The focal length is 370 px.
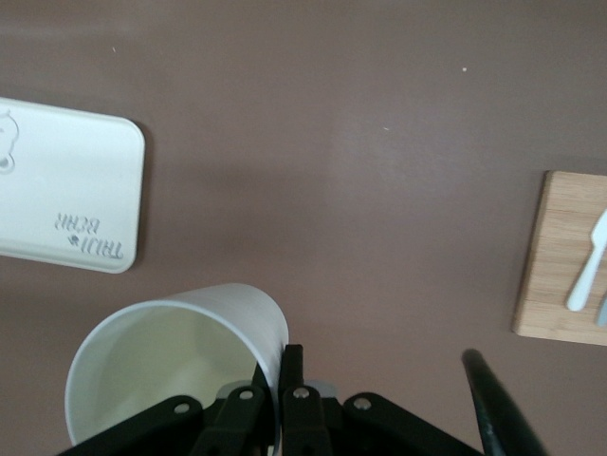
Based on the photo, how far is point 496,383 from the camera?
18.7 centimetres

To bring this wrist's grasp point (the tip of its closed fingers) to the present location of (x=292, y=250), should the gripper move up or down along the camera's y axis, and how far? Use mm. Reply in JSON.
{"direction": "up", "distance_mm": 30}

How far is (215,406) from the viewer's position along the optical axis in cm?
11.8

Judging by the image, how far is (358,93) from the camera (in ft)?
1.615

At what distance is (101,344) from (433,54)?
1.651ft

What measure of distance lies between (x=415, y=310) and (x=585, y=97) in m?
0.366

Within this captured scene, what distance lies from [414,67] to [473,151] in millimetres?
138

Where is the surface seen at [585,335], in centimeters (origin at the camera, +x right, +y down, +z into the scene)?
(40.4, 15.3, 52.5)

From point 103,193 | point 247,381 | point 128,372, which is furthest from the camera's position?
point 103,193

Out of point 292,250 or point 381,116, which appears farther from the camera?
point 292,250

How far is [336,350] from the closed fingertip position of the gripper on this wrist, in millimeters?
413

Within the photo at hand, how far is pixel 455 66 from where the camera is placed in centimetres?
48.2

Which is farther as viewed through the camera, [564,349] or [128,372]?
[564,349]

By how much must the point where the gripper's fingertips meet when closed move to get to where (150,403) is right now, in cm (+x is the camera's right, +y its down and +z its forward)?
(-6.0, 2.0, 0.3)

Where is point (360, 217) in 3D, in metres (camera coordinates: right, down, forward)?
(0.078, -0.018, 0.520)

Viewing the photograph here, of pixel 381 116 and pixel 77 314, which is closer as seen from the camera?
pixel 381 116

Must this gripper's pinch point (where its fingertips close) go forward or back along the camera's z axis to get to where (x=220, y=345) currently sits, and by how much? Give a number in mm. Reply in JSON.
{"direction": "forward", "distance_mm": 40}

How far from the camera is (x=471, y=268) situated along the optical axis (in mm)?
527

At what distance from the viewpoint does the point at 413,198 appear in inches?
20.20

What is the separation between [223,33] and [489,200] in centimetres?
42.8

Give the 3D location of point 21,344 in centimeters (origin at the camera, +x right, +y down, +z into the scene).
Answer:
(-44.6, 18.0, 57.0)

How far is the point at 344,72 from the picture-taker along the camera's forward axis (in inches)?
19.22

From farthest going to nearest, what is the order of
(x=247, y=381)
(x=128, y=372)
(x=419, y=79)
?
(x=419, y=79) → (x=128, y=372) → (x=247, y=381)

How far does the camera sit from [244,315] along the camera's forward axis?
0.469 ft

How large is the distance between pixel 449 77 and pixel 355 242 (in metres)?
0.255

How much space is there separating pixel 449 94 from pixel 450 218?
168 mm

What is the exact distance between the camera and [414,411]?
1.861ft
